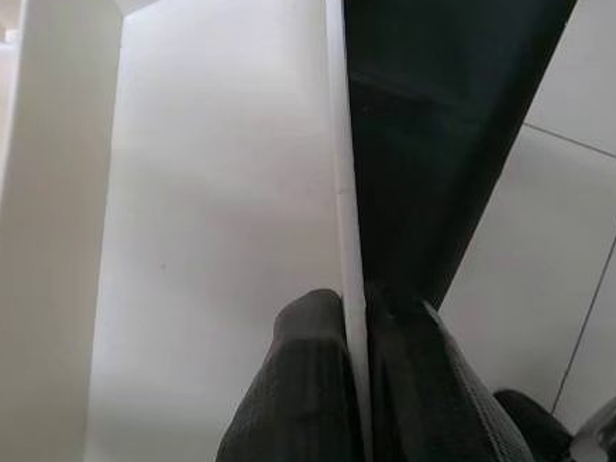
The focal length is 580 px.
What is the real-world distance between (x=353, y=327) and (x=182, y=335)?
0.081 metres

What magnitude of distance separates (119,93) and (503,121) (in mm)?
121

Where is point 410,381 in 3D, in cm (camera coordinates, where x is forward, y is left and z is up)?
(6.5, -1.2, -1.7)

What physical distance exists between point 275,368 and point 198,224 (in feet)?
0.320

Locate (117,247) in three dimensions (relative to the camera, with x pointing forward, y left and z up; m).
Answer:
(0.164, 0.054, -0.005)

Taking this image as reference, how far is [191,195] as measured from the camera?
167mm

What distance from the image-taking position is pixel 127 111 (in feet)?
0.611

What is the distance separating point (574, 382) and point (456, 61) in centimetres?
71.2

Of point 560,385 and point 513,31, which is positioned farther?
point 560,385

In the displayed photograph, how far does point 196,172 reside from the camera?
170 mm

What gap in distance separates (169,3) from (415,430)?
0.181 m

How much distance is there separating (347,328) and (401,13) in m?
0.133

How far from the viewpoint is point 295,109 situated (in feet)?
0.567

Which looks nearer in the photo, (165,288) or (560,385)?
(165,288)

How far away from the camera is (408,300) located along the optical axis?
7.8cm

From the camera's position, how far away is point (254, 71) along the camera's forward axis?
0.595ft

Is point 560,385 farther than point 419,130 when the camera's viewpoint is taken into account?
Yes

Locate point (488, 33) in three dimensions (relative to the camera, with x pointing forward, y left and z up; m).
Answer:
(0.179, -0.055, 0.060)

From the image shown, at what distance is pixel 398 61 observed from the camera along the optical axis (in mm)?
175

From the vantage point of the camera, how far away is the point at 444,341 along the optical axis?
0.229ft

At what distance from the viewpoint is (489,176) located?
0.168 m
